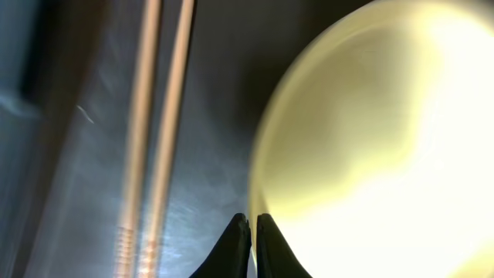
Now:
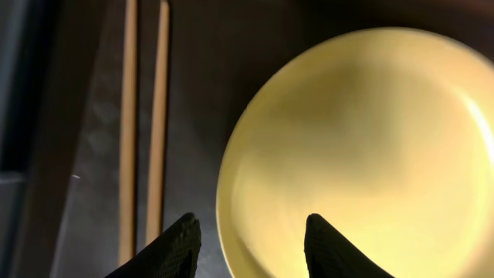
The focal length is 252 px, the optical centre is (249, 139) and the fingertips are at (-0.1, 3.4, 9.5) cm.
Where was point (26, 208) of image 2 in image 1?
[39, 145]
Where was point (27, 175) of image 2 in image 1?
[44, 114]
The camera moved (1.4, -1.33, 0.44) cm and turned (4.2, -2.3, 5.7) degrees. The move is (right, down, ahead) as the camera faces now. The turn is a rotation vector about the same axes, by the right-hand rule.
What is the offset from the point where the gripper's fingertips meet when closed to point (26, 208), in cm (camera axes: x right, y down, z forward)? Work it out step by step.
Match in image 1: (39, 145)
Lens distortion: small
With the camera's turn undone = (39, 145) rotated by (-4.2, 2.3, -5.7) degrees = (57, 183)
Disparity in x = 57 - 26 = 31 px
Pixels from centre = 57 - 249 = -192 px
Depth = (focal length · move right - pixels from centre · move ahead) / disparity = (252 · 1.4 - (-192) · 0.44) / 31 = (352.8 - (-84.48)) / 31 = 437.28 / 31 = 14.1 cm
Right of the camera = (x - centre x) · depth / focal length = (26 - 249) · 14.1 / 252 = -12.5 cm
Down from the camera = (y - centre y) · depth / focal length = (208 - 139) · 14.1 / 252 = 3.9 cm
Offset = (right, down, depth) - fingertips = (-12.5, 3.9, 14.1) - (-0.1, 3.4, 9.5) = (-12.4, 0.5, 4.6) cm
Between the fingers? no
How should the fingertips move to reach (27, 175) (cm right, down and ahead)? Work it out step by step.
Match in image 1: (44, 114)
Lens distortion: small
With the camera's turn undone = (44, 114) rotated by (-4.2, 2.3, -5.7) degrees = (60, 152)
Disparity in x = 60 - 27 = 33 px
Pixels from centre = 60 - 249 = -189 px
Depth = (focal length · move right - pixels from centre · move ahead) / disparity = (252 · 1.4 - (-189) · 0.44) / 33 = (352.8 - (-83.16)) / 33 = 435.96 / 33 = 13.2 cm
Right of the camera ≈ -11.8 cm
Down from the camera ≈ 1.9 cm
Offset = (right, down, depth) - fingertips = (-11.8, 1.9, 13.2) - (-0.1, 3.4, 9.5) = (-11.7, -1.5, 3.7) cm
Between the fingers? no
